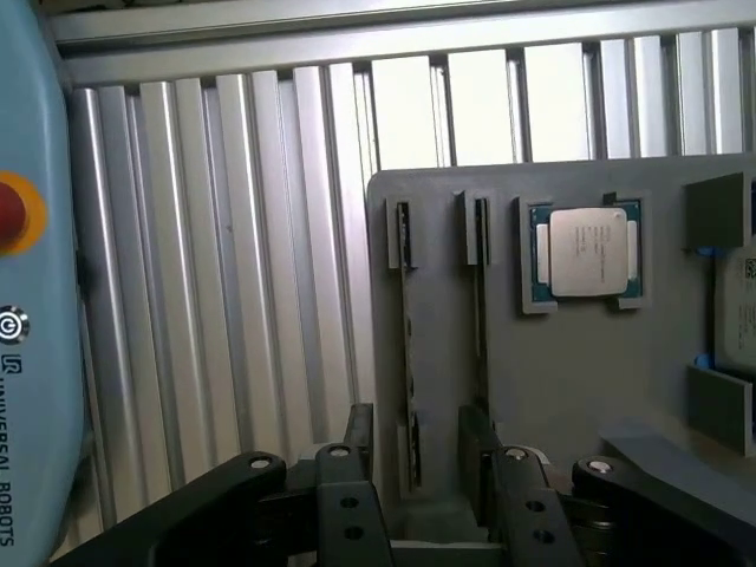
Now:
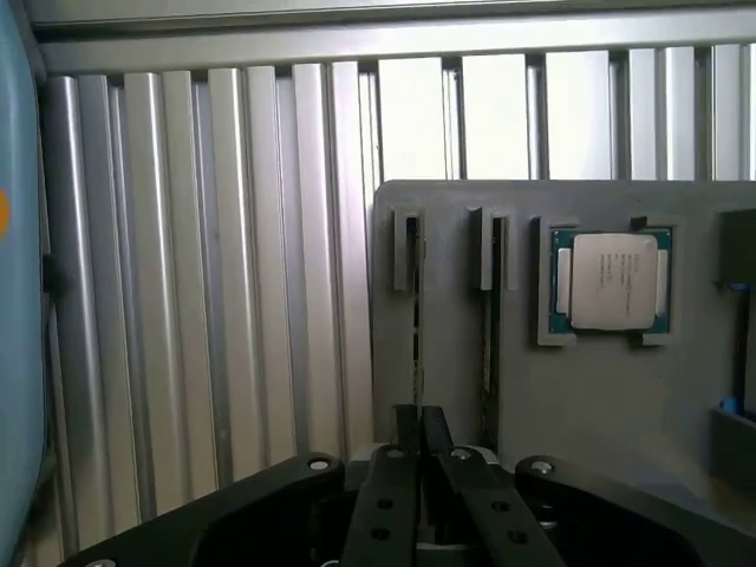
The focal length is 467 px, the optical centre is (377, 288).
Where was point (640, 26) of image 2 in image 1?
[610, 19]
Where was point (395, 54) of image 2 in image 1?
[386, 55]
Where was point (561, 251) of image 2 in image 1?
[539, 226]
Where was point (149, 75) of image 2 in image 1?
[162, 83]
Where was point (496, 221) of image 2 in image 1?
[478, 202]
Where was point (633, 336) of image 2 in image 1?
[610, 300]
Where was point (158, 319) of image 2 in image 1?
[180, 305]
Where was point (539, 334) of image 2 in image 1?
[523, 304]
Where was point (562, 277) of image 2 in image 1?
[541, 250]
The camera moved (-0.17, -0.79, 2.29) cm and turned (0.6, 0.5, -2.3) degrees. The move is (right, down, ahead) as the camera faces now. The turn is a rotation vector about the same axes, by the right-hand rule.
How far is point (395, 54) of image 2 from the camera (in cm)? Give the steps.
Match in image 1: (386, 55)
Lens distortion: small
With the camera's turn undone = (386, 55) rotated by (-0.6, -0.5, 2.3) degrees = (391, 62)
Disparity in y = 62 - 54 = 8 px, too small to triangulate
Estimated depth: about 22.0 cm
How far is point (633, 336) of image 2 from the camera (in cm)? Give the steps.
Match in image 1: (610, 300)
Lens distortion: small
With the camera's turn undone = (610, 300) rotated by (-0.6, -0.5, 2.3) degrees = (604, 314)
Disparity in x = 604 - 633 = -29 px
Pixels from centre = 604 - 377 = 227 px
Depth = (focal length * move right - pixels from centre * move ahead) / disparity = (467 * (-0.17) - 227 * 2.29) / (-29) = (-79.39 - 519.83) / (-29) = -599.22 / (-29) = 20.7 cm
